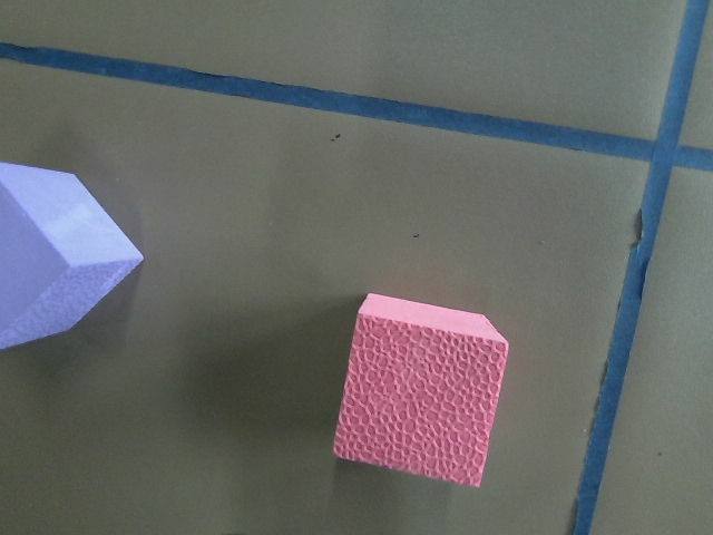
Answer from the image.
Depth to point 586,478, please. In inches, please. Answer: Somewhere near 10.3 inches.
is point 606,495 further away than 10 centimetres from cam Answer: Yes.
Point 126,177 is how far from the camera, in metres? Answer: I'd estimate 0.274 metres.
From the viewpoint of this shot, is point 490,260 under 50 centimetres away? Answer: Yes.
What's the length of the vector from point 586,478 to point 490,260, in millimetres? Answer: Roughly 121 millimetres.
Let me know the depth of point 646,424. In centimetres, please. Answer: Somewhere near 25.6 centimetres.
